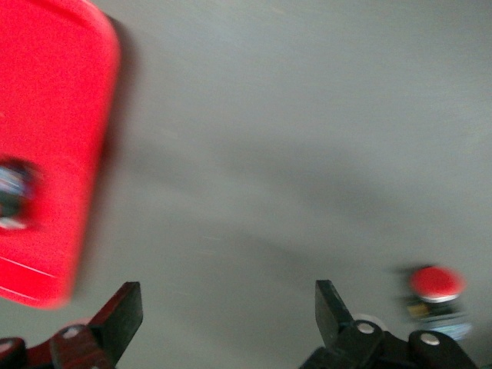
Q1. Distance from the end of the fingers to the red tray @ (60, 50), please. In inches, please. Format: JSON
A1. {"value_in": 10.4}

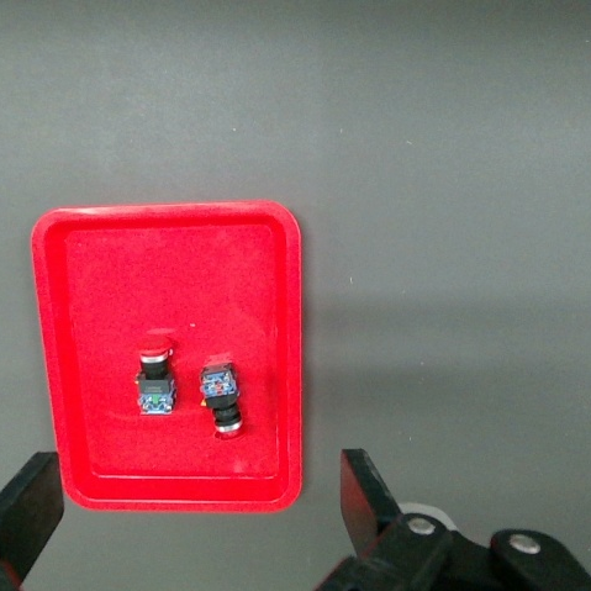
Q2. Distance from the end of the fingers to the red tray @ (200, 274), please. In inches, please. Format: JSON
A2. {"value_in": 13.7}

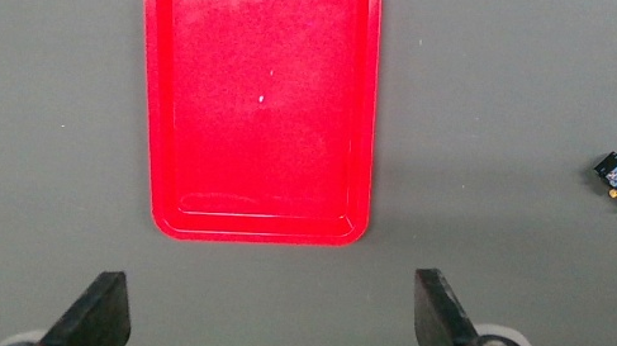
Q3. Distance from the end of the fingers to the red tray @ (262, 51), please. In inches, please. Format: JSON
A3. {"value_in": 17.6}

